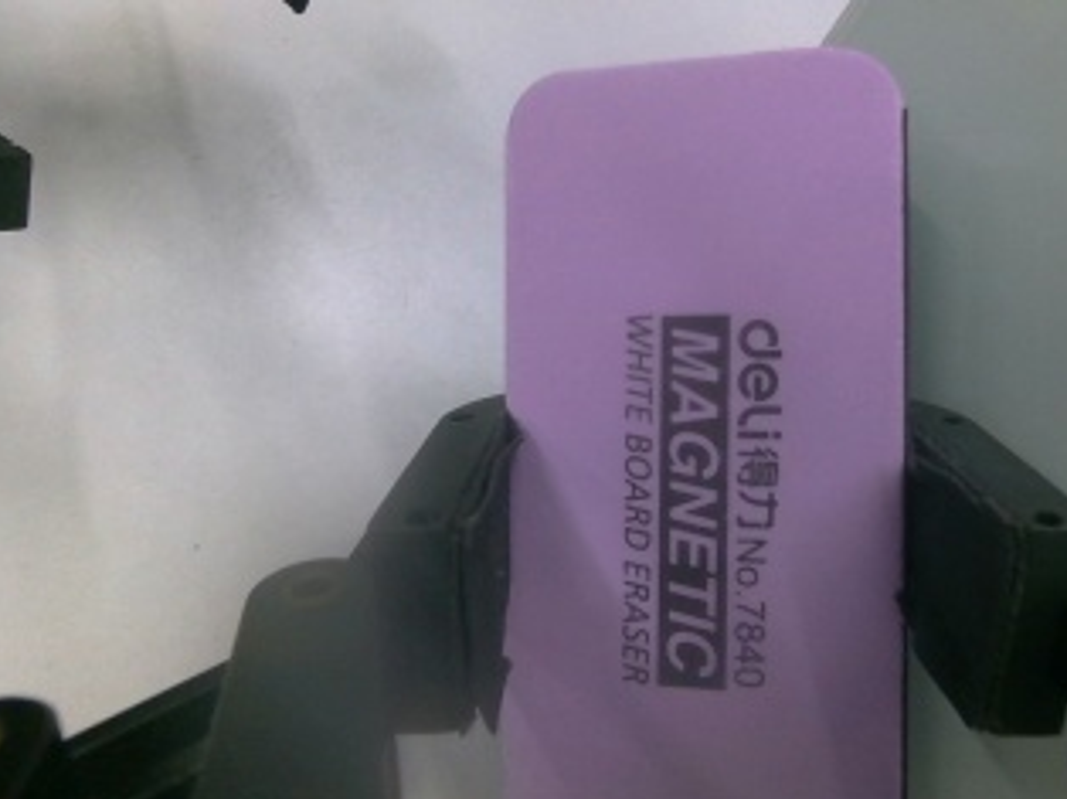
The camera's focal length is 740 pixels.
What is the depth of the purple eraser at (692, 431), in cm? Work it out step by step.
Real size ≈ 4.1 cm
Edges: (525, 431), (902, 431)
Apparent size = 902 − 525 = 377 px
Depth = focal length × real size / apparent size = 740 × 4.1 / 377 = 8.0 cm
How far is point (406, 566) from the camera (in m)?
0.07
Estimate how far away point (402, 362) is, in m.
0.17
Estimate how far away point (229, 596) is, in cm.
13.7
